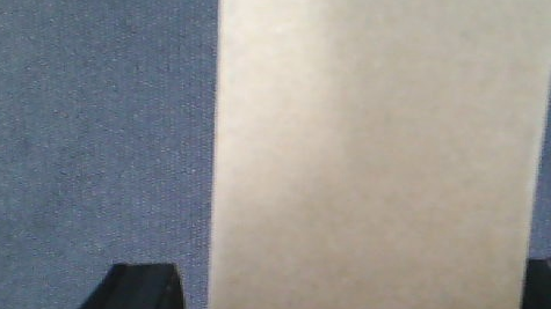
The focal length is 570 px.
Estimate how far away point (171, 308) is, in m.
0.096
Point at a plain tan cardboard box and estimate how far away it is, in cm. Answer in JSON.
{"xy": [391, 13], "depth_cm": 9.7}
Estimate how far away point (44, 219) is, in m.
0.267
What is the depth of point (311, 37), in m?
0.097
